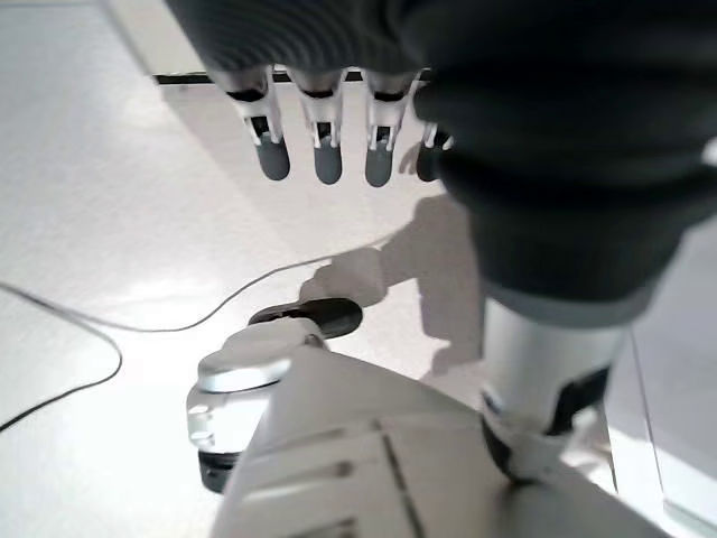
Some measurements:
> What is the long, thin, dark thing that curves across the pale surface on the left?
It looks like a thin cable or cord.
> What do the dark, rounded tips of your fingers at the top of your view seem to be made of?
They seem to be made of dark rubber or soft plastic.
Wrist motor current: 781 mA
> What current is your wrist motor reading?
My wrist motor current reads 781 mA.
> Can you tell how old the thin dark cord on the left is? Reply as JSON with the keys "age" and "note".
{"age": null, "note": "The cord's age can't be told from the photo."}
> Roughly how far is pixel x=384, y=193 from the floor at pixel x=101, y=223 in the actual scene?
Roughly 56.2 centimeters.
